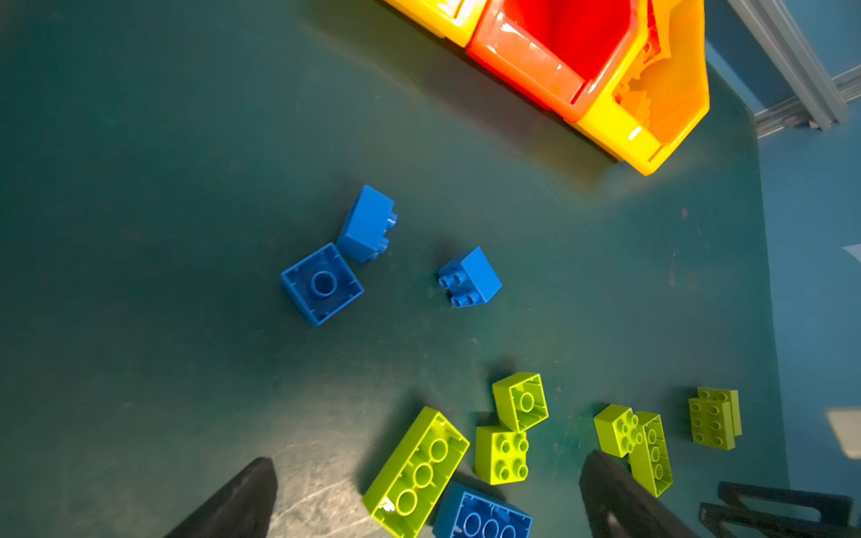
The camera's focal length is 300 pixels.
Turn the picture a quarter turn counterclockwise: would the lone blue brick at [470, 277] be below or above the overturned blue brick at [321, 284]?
above
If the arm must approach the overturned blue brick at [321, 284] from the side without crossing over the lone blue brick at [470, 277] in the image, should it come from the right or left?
left
